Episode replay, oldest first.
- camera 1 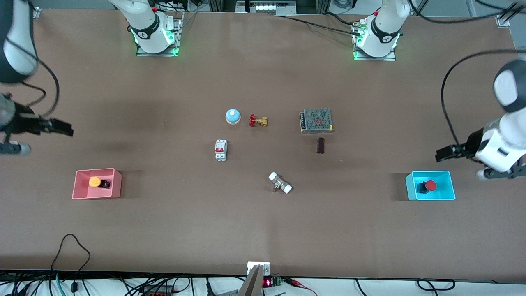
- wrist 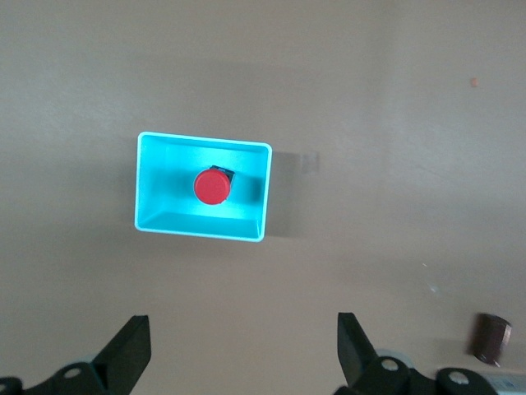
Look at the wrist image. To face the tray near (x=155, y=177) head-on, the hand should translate 12.2 centimeters left and 7.1 centimeters up.
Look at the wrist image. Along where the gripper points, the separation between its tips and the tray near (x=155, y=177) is 22.4 centimeters.
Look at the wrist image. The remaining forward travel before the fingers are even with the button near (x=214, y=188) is 17.6 centimeters.
